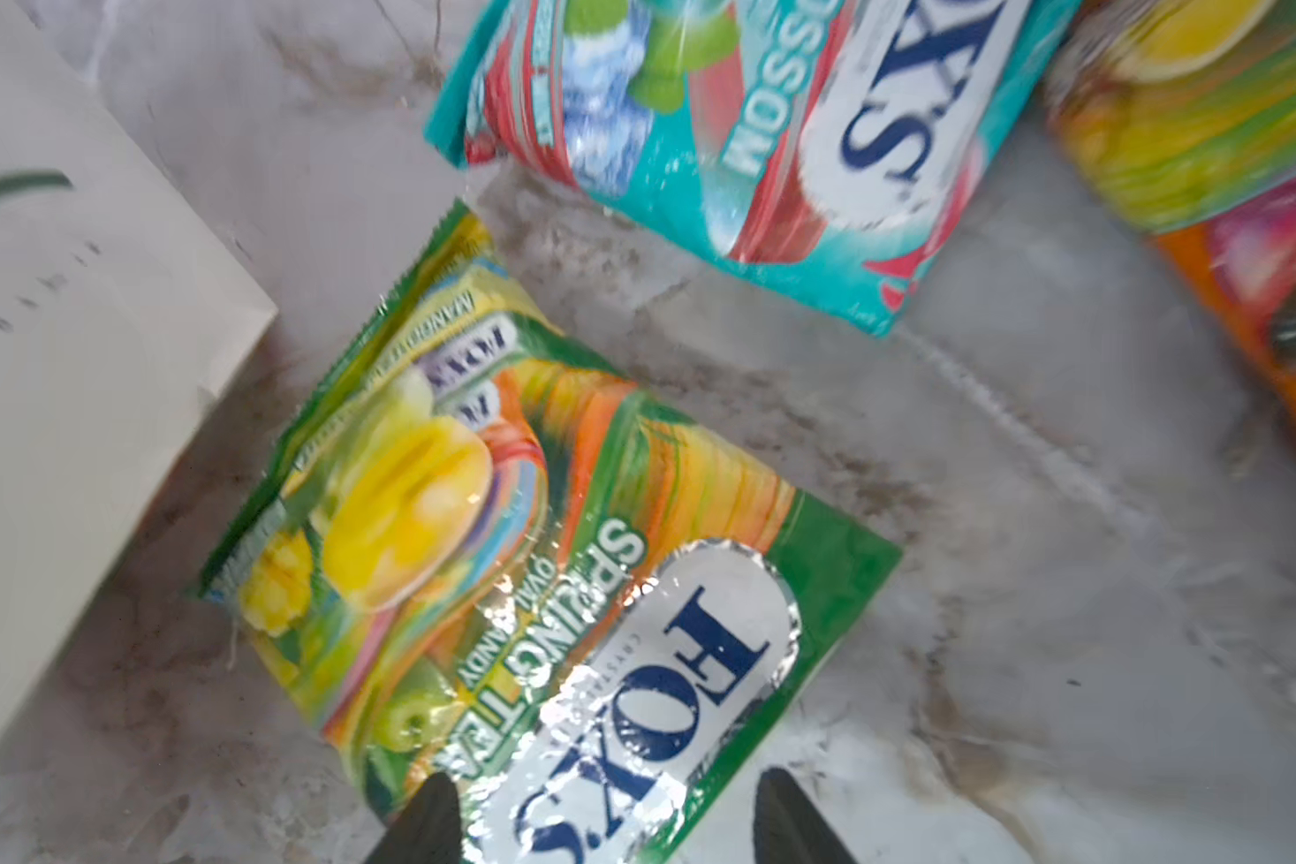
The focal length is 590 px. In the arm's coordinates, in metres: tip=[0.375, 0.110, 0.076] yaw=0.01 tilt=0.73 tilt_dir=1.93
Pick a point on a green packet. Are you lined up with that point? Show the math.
Green packet: pixel (535, 591)
Going straight down, the gripper lands at: (656, 743)
Offset right in the picture ≈ -0.027 m
Offset up in the picture ≈ 0.031 m
Picture right, in the arm's axes = (cos(yaw), sin(yaw)) = (cos(0.01), sin(0.01)) = (1.000, 0.010)
Picture up, in the arm's axes = (-sin(yaw), cos(yaw)) = (-0.010, 1.000)
Move = offset right * picture right + offset up * picture up = -0.027 * (1.000, 0.010) + 0.031 * (-0.010, 1.000) = (-0.027, 0.031) m
Target = tip + move = (0.375, 0.110) + (-0.027, 0.031) = (0.348, 0.141) m
Length of the move = sqrt((-0.027)^2 + 0.031^2) = 0.041 m
Lined up (within 0.02 m)? 0.041 >= 0.02, so no
